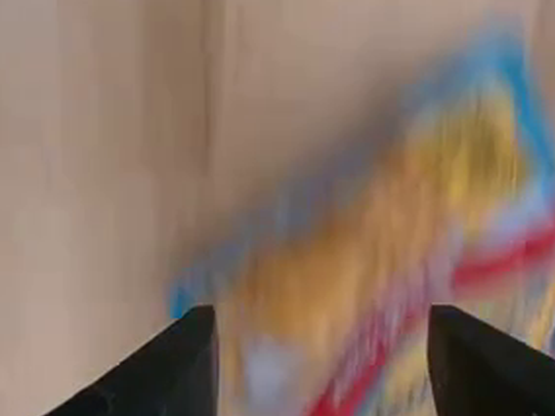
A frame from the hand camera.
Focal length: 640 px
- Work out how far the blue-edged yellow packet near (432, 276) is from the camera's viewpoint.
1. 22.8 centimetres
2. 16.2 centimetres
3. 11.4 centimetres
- 1
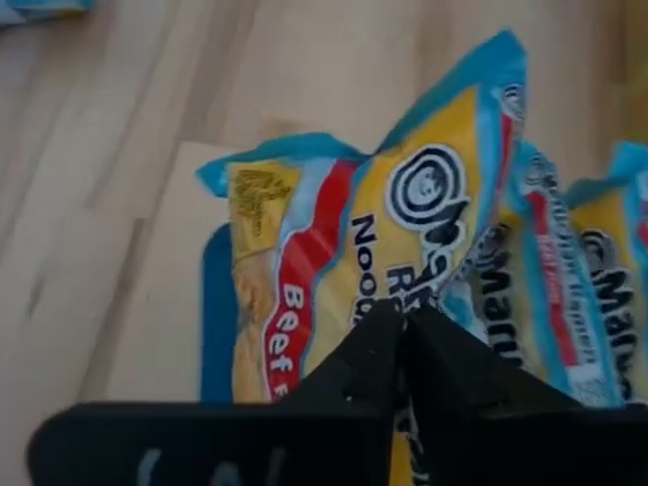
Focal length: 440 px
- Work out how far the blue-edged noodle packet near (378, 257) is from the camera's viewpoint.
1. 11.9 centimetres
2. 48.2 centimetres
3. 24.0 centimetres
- 1
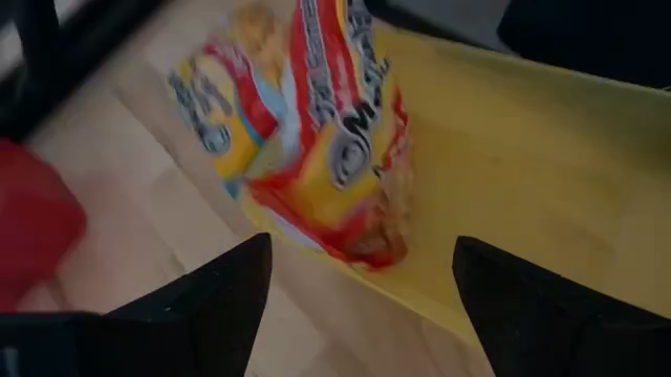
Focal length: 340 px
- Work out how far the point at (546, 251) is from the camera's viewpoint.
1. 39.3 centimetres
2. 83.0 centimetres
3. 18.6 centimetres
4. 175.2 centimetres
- 3
